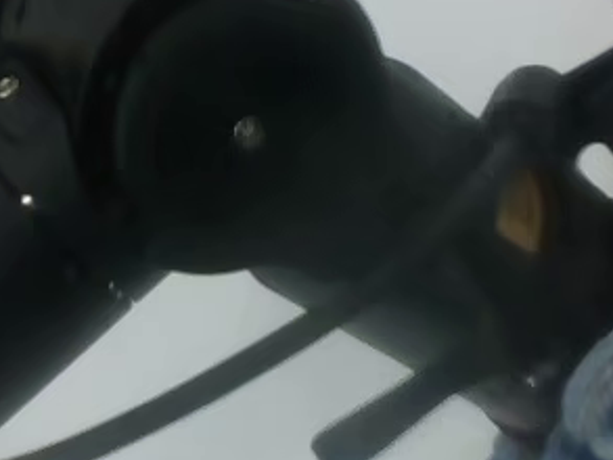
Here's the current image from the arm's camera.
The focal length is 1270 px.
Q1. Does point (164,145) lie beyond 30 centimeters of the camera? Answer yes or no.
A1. no

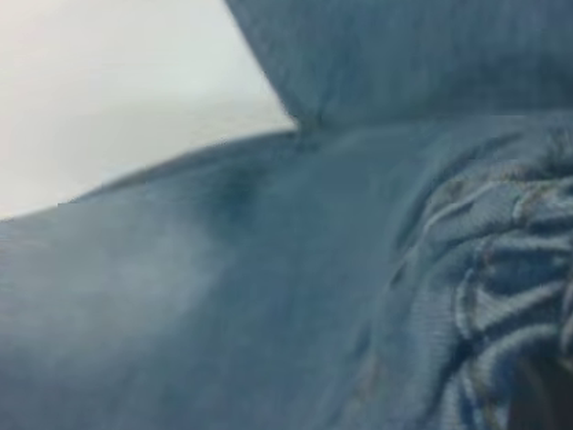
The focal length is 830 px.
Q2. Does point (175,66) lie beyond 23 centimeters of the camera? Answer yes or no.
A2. yes

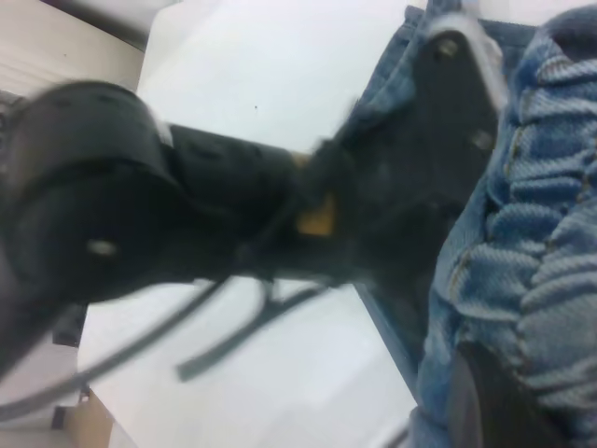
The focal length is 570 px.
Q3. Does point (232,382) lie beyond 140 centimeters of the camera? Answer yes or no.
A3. no

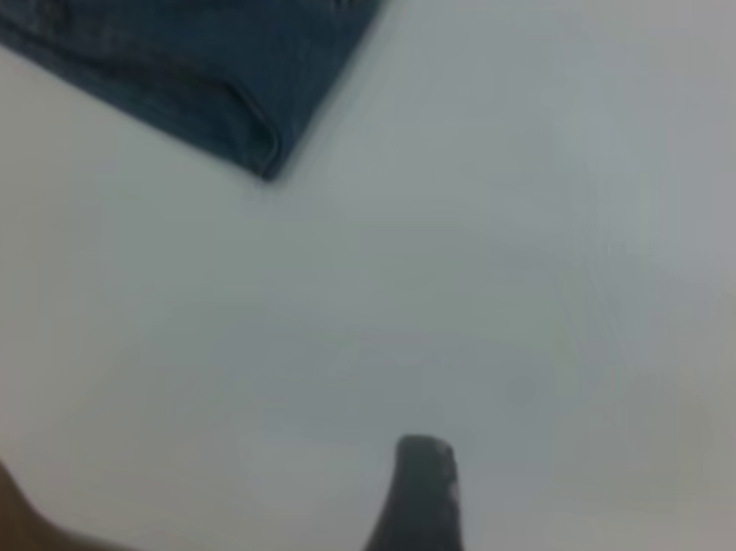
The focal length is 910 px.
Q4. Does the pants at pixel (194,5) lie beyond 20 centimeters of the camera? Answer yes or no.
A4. yes

